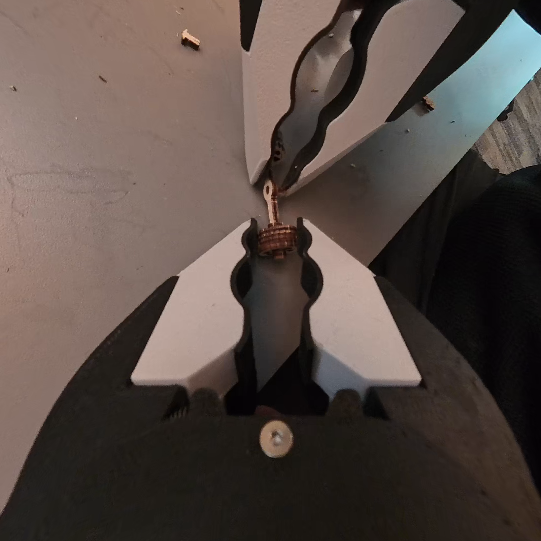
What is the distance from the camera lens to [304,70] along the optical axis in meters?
0.18

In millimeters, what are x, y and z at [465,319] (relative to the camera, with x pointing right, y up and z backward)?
(136, -33, -188)

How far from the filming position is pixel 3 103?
0.355 ft

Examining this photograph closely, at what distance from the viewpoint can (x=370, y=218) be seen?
0.20 metres

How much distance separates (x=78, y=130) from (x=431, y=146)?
0.27 metres

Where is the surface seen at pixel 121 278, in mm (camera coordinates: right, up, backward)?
(-66, -2, -124)

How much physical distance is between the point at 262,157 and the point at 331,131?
0.113 feet

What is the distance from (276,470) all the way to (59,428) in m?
0.04

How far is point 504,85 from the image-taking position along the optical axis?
0.33 meters

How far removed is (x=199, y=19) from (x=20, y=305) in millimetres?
173

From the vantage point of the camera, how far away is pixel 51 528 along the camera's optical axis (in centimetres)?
4.4

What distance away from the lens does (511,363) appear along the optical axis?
0.16m

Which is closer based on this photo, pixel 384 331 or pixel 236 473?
pixel 236 473

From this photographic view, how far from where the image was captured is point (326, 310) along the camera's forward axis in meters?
0.08

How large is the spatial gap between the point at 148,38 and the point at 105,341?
15.4cm

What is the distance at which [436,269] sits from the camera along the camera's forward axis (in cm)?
22.3

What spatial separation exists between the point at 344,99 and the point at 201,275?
0.10m

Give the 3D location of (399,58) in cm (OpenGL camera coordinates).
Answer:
(4.8, 7.9, -9.3)

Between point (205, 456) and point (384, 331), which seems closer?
point (205, 456)

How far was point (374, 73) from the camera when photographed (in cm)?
9.7
